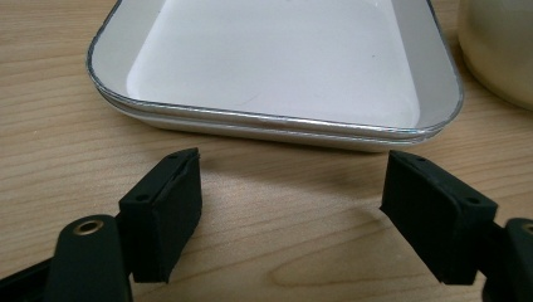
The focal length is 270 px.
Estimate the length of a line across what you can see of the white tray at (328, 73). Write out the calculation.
Real size ≈ 14.6 cm
Edges: (91, 75), (458, 75)
Apparent size = 458 - 91 = 367 px
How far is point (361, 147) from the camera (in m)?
0.109
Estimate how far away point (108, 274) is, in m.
0.048
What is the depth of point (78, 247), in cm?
5.4
